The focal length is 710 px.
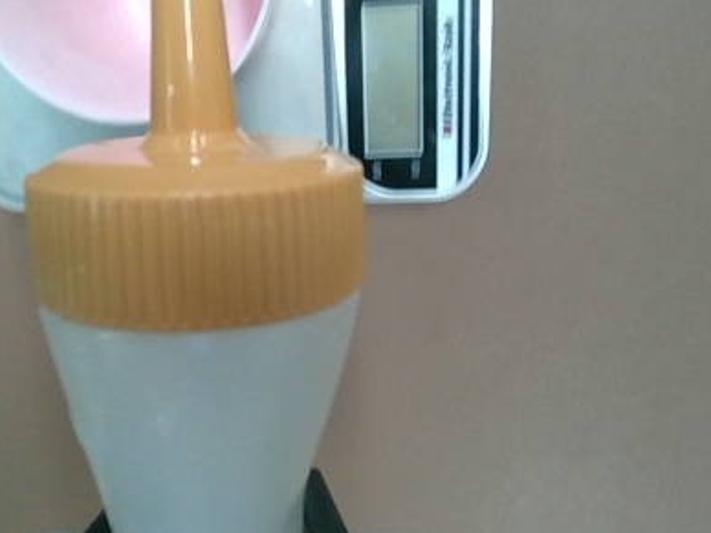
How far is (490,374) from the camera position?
315 mm

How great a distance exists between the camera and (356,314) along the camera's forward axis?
1.016 feet

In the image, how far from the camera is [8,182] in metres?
0.265

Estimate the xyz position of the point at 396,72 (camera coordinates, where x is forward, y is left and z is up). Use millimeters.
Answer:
(259, -15, 71)

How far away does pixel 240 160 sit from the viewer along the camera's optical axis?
0.089 metres

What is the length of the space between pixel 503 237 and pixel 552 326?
0.146 ft

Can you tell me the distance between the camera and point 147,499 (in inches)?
3.79

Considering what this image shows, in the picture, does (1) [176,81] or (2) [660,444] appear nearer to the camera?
(1) [176,81]

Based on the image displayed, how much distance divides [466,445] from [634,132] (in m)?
0.150

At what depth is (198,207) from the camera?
7.9 cm

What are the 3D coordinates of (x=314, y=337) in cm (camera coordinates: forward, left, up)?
(22.6, 1.3, -2.3)

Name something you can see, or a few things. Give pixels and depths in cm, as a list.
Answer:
- sauce (193, 411): 9.0 cm

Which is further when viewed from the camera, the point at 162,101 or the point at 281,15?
the point at 281,15

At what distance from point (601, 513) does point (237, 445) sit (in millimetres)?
283

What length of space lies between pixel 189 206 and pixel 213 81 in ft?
0.081

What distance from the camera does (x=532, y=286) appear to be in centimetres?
30.2

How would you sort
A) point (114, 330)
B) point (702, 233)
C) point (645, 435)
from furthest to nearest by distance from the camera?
point (645, 435) > point (702, 233) > point (114, 330)

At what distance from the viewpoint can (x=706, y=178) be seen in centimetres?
28.5
